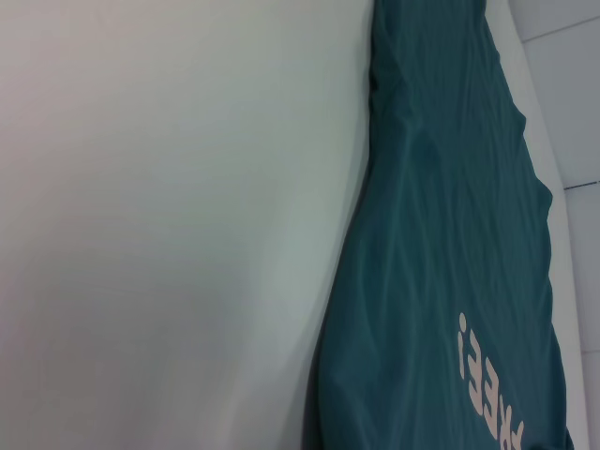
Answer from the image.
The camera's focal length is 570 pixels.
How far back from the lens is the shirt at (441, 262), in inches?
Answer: about 14.7 in
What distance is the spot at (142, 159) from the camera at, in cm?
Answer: about 16.7 cm
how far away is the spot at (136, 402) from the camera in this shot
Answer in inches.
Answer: about 6.0 in
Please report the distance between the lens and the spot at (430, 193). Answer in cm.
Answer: about 38.1 cm
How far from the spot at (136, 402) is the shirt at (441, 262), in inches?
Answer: about 10.3 in
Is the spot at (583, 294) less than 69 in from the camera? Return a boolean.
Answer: true
